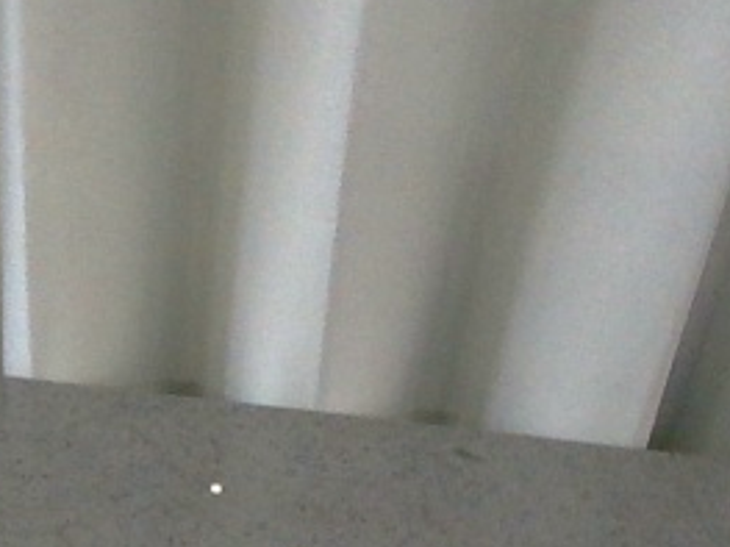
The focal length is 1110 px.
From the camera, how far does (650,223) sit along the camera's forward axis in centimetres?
57.7

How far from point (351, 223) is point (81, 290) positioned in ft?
0.503

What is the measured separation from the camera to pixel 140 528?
0.511m

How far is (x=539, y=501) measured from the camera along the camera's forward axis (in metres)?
0.585

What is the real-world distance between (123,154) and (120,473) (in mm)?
164

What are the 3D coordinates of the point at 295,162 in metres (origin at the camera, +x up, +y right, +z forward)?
(0.054, -0.036, 0.563)

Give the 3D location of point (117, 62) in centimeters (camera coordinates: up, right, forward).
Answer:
(10.2, -12.1, 54.4)

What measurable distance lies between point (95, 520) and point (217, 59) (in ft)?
0.779

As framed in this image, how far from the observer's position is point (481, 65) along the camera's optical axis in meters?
0.556

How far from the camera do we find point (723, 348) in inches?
26.22

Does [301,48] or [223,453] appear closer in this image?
[301,48]

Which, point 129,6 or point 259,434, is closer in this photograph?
point 129,6

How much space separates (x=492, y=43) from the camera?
553mm

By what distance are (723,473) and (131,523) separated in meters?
0.332

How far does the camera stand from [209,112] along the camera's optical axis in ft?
1.899

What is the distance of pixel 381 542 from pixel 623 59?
10.04 inches

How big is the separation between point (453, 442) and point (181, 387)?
0.165 meters

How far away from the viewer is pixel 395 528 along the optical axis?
0.543m

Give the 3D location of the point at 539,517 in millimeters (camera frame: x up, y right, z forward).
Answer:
(-125, 88, 570)

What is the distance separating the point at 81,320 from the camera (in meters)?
0.605
